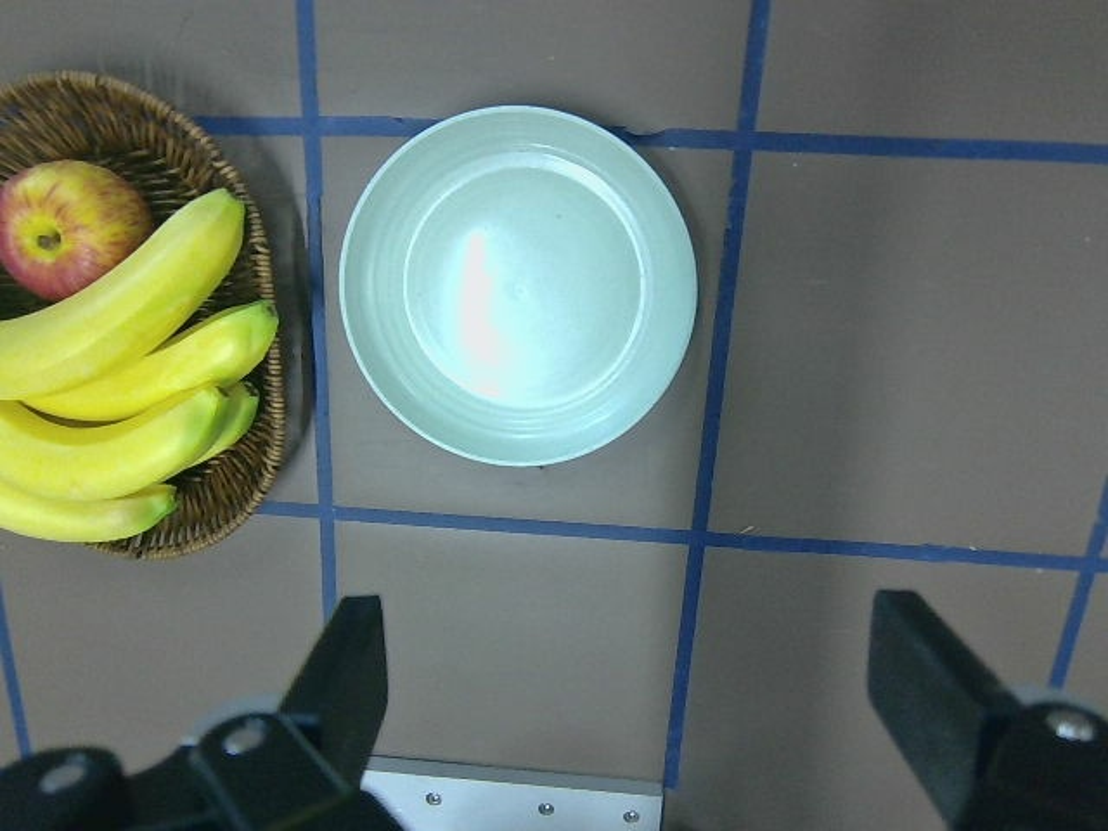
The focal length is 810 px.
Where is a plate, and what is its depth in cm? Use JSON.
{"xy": [516, 267], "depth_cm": 45.7}
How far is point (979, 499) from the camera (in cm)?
48.5
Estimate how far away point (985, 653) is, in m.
0.516
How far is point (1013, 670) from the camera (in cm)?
51.8
